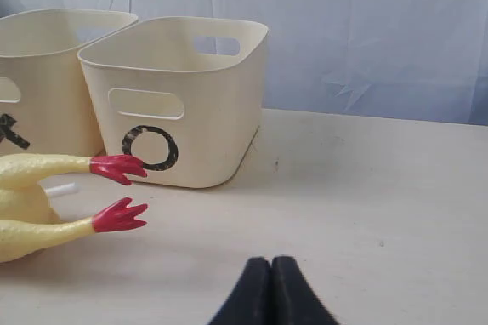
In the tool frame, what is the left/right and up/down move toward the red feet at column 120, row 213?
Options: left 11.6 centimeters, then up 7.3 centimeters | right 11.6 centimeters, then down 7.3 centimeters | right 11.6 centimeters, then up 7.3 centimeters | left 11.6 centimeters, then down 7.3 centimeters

left 11.6 centimeters, then down 7.3 centimeters

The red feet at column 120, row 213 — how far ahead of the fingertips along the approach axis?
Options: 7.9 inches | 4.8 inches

7.9 inches

